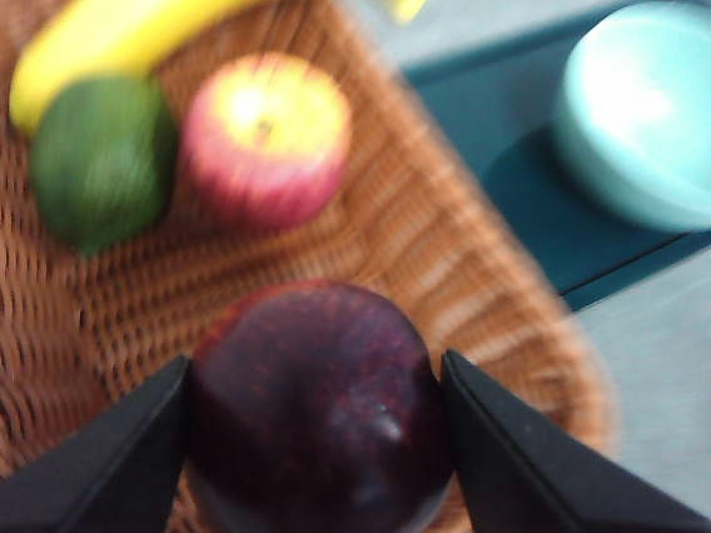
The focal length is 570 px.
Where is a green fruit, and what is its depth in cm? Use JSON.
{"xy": [102, 158], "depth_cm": 22.2}
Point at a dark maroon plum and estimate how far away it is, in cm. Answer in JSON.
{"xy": [318, 414], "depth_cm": 9.8}
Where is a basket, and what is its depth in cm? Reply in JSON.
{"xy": [447, 259], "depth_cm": 23.3}
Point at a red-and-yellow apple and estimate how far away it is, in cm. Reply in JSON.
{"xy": [267, 139], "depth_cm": 21.8}
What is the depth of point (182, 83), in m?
0.30
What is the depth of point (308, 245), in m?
0.27
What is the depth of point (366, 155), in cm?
26.2
